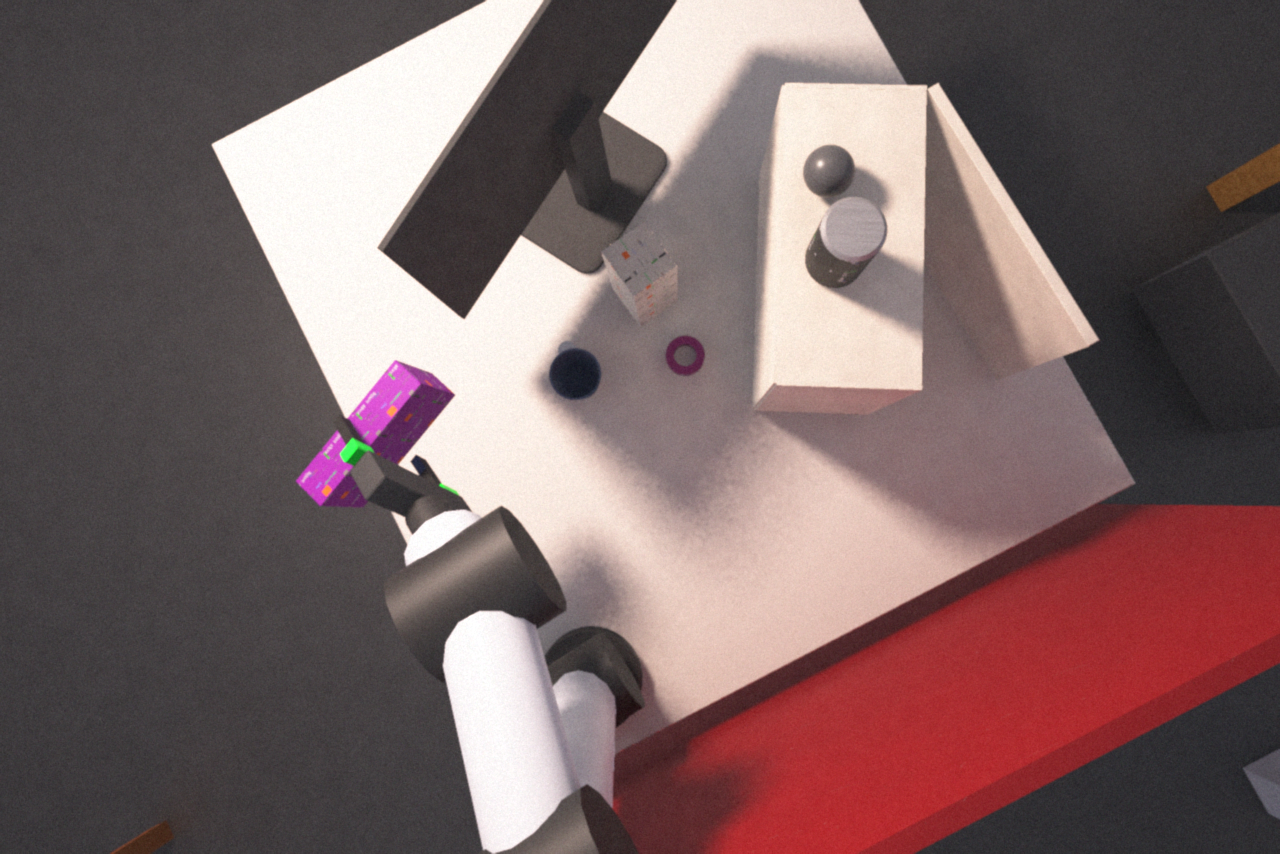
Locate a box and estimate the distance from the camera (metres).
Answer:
(380, 429), 0.950 metres

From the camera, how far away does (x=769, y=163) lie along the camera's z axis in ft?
3.834

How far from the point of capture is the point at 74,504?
2227mm

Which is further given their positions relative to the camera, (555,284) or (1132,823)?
(1132,823)

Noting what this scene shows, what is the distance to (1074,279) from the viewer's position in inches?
85.31

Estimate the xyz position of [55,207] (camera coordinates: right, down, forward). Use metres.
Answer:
(-1.472, -0.553, 2.289)

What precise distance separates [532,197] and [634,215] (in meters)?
0.226

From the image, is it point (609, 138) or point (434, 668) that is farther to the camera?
point (609, 138)

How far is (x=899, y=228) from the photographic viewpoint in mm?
1020

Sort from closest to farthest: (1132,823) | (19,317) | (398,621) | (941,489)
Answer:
(398,621) → (941,489) → (1132,823) → (19,317)

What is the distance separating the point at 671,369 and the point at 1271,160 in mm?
1534

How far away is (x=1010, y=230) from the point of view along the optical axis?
1027 mm

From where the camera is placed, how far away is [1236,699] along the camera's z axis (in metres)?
2.076

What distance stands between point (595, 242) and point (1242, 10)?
190.7 centimetres

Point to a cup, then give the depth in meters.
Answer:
[575, 374], 1.316 meters

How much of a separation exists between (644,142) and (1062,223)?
4.320 ft

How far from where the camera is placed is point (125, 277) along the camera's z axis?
2.266 m

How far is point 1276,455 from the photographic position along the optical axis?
83.27 inches

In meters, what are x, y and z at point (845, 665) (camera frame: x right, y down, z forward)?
(0.289, 0.335, 1.278)
